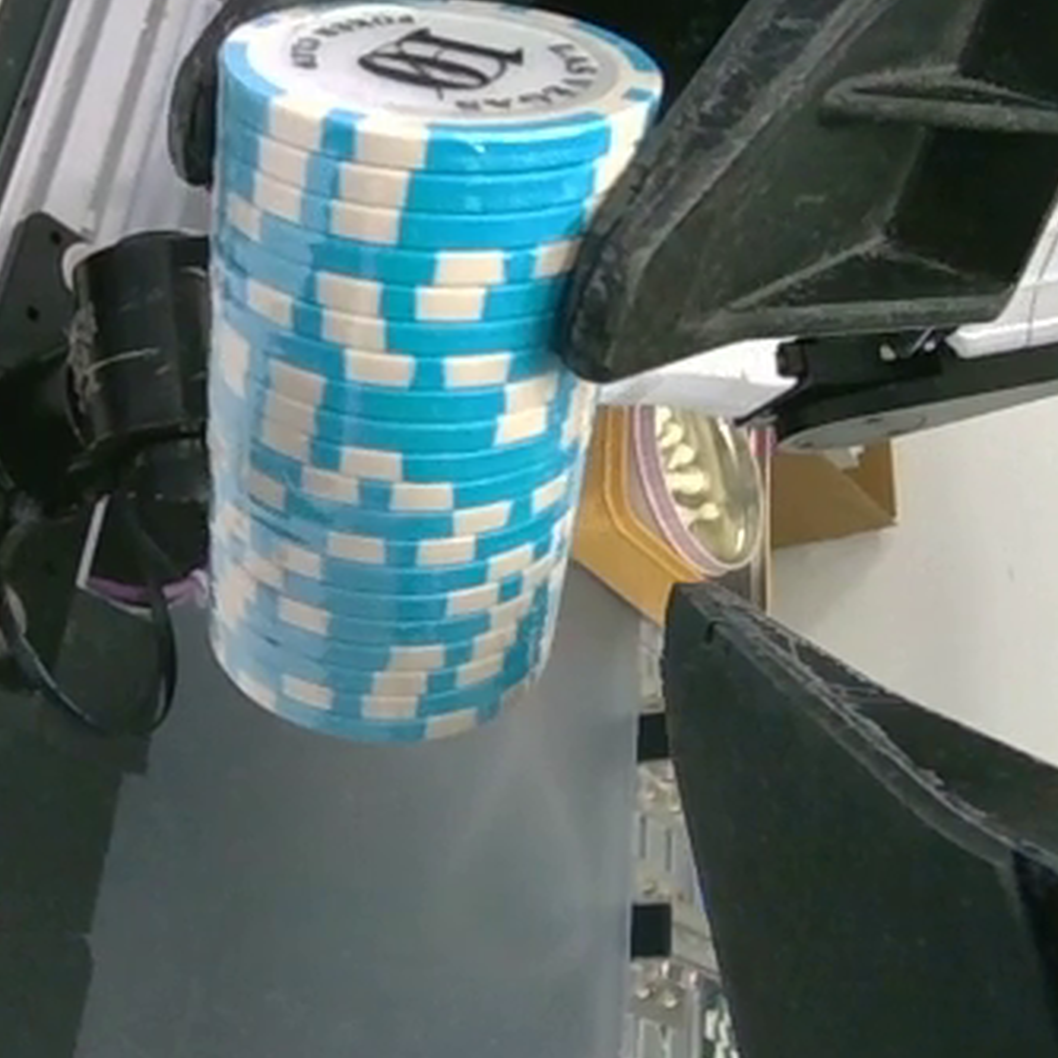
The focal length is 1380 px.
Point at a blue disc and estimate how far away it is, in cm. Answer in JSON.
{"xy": [318, 175], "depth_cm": 11.4}
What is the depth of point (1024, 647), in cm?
206.8
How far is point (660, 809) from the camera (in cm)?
84.7
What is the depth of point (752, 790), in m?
0.113
